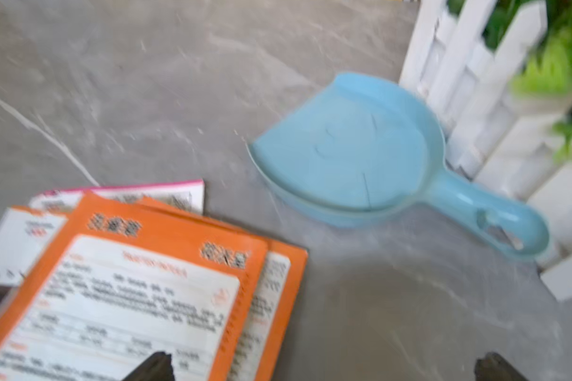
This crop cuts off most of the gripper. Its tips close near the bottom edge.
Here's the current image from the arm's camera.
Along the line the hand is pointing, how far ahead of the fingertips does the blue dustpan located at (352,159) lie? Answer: 18.0 cm
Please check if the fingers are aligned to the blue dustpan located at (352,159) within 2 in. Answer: yes
